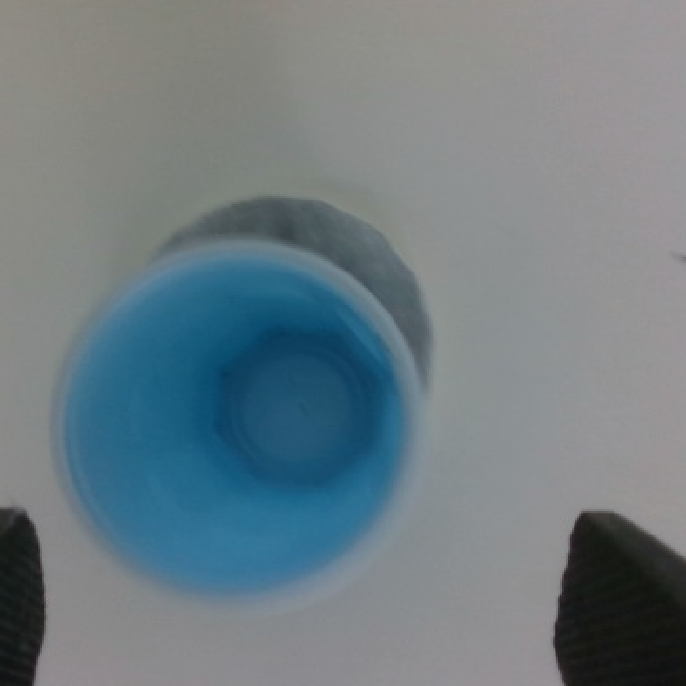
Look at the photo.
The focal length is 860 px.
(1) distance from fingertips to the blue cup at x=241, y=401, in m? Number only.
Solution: 0.12
